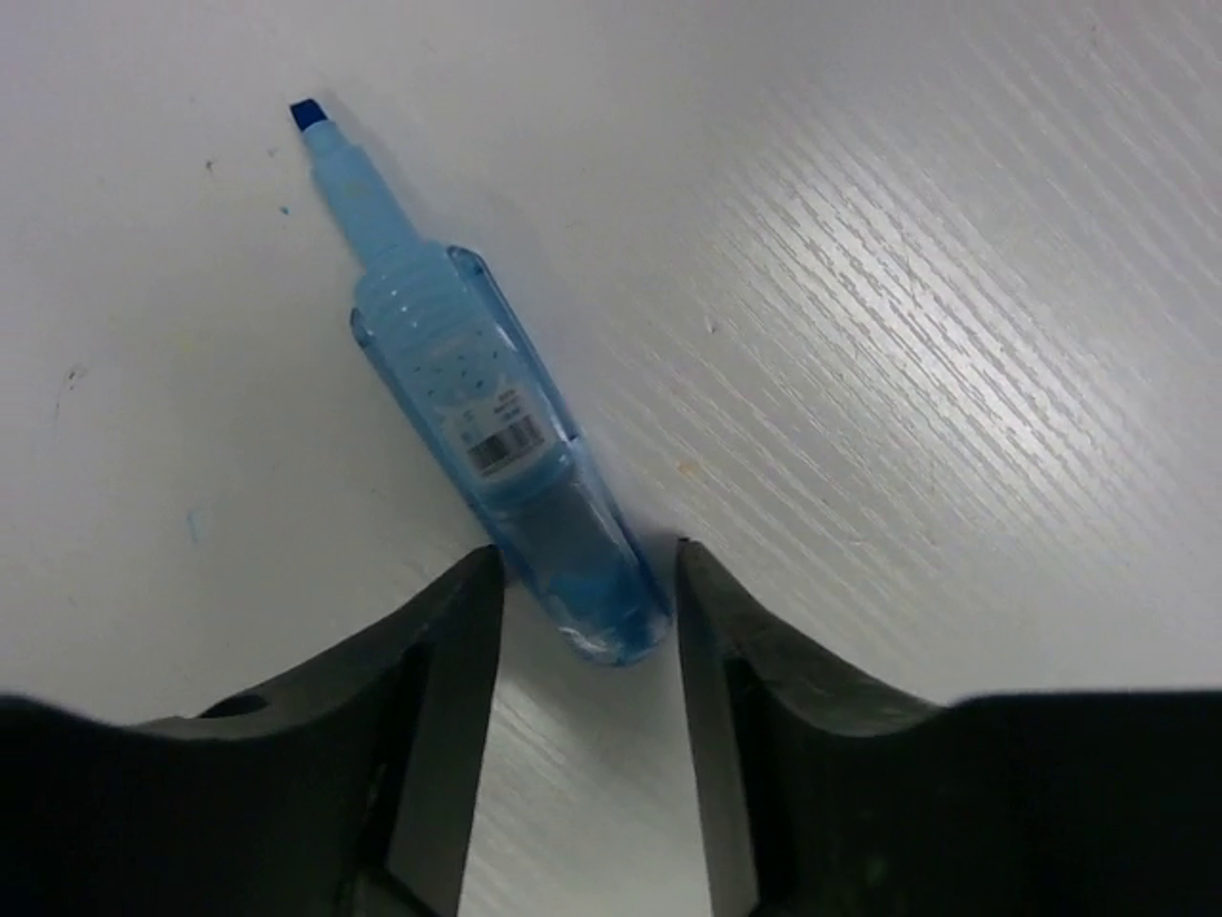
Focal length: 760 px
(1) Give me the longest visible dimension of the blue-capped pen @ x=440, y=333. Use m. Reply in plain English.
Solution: The longest measurement of the blue-capped pen @ x=440, y=333 is around 0.121 m.
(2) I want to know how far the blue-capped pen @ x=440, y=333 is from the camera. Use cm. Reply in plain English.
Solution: The range from the camera to the blue-capped pen @ x=440, y=333 is 13.4 cm.
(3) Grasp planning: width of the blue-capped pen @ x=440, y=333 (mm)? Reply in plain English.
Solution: A grasp on the blue-capped pen @ x=440, y=333 requires a jaw opening of about 26 mm.
